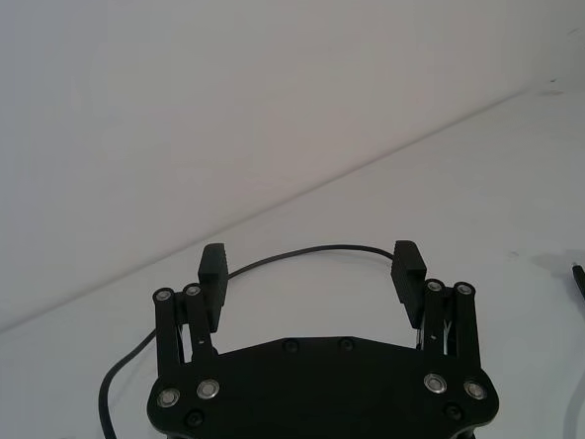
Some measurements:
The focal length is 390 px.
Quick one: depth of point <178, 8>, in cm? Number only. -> 38.9
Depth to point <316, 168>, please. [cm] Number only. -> 54.4
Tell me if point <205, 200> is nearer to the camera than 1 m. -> Yes
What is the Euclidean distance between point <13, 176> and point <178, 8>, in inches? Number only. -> 9.0
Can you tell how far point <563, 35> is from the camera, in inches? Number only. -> 29.6
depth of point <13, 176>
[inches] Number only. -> 14.4
